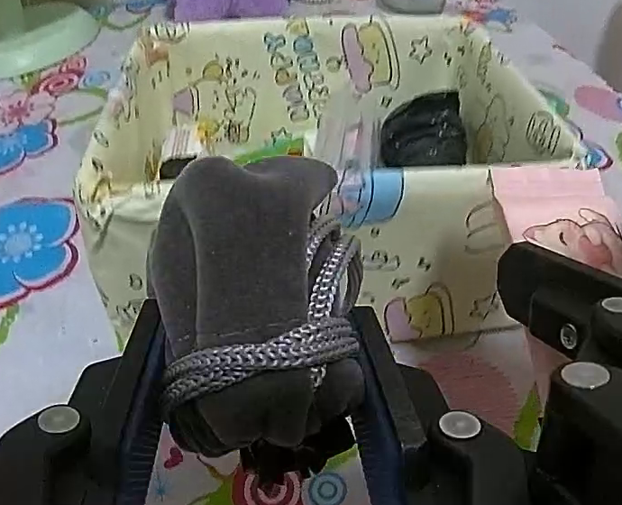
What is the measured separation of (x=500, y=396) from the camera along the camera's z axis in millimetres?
237

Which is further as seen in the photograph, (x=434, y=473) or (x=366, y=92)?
(x=366, y=92)

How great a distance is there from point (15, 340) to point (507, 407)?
0.238 meters

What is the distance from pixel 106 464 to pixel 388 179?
0.138 metres

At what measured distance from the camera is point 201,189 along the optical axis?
9.0 cm

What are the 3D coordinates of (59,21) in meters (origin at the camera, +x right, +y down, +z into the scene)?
(-0.267, -0.243, 0.511)

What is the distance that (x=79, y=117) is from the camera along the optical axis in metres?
0.409

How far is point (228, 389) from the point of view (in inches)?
3.42

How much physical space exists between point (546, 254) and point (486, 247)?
3.65 inches

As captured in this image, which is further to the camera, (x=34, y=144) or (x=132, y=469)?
(x=34, y=144)

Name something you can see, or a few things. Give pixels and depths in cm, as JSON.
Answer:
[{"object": "grey drawstring pouch", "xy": [238, 264], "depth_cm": 8.9}]

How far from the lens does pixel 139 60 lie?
0.867 ft

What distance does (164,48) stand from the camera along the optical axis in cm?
28.8

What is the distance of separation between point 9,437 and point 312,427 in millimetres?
49

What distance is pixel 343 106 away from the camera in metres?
0.323

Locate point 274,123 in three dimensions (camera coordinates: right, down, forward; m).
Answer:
(-0.021, -0.077, 0.326)

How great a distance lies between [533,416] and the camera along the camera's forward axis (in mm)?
229

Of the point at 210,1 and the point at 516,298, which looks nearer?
the point at 516,298
